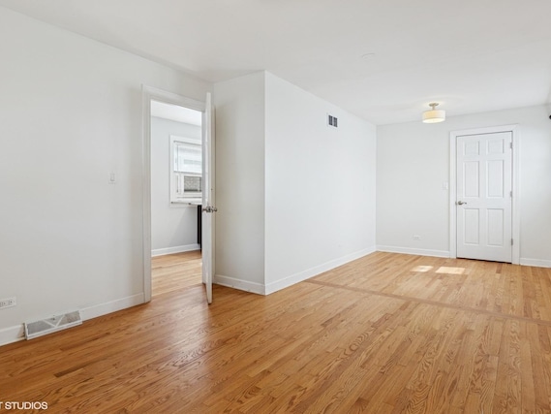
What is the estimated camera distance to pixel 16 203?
2.62m

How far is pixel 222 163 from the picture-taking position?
420cm

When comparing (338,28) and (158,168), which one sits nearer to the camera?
(338,28)

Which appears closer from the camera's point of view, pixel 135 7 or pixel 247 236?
pixel 135 7

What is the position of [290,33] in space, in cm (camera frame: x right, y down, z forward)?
(13, -152, 290)

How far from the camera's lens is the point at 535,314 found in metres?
3.12

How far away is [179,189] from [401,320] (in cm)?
501

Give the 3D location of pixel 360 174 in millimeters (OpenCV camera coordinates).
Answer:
(1577, -608, 6125)

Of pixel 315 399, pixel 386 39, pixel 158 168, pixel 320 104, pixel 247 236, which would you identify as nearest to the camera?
pixel 315 399

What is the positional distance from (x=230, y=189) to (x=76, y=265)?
5.98 feet

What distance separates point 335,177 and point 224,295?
2.58 meters

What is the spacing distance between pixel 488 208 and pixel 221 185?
4569 millimetres

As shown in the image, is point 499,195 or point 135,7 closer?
point 135,7

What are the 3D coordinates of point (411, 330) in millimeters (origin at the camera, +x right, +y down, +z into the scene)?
(1143, 1037, 2788)

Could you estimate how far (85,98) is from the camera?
3015 mm

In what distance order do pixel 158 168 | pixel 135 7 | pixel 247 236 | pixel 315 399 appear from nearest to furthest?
pixel 315 399 → pixel 135 7 → pixel 247 236 → pixel 158 168

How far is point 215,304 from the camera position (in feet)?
11.3

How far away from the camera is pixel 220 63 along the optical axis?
358 cm

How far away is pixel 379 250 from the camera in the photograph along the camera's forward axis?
672 centimetres

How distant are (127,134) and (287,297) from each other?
240 centimetres

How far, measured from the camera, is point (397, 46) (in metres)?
3.12

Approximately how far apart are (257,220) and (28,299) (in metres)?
2.21

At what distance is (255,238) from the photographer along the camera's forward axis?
3.90 metres
